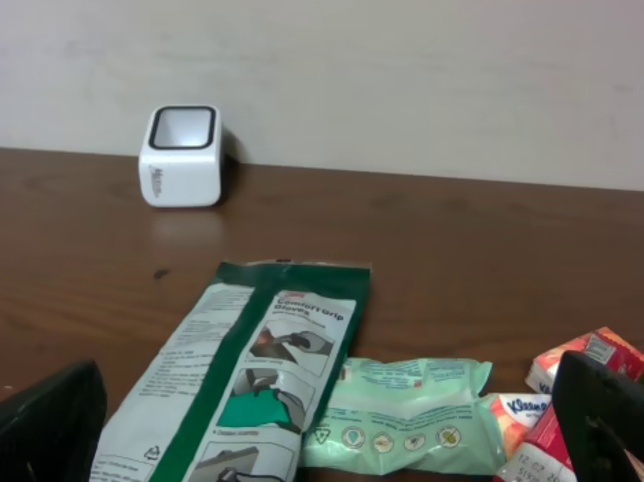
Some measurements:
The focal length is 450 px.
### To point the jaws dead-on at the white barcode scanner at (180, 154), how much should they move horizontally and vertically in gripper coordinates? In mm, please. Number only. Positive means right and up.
-158, -53

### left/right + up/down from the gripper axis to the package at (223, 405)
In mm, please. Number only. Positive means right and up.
-57, -125

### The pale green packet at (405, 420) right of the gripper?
yes

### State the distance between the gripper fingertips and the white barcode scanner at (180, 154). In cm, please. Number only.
44.0

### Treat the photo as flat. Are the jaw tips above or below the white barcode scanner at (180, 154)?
below

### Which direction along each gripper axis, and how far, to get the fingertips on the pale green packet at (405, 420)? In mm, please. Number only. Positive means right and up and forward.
48, -136, 119

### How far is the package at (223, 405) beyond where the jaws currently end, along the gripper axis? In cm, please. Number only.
11.8

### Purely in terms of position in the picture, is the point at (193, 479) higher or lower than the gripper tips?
lower

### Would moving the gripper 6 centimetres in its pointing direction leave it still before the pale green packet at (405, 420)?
yes

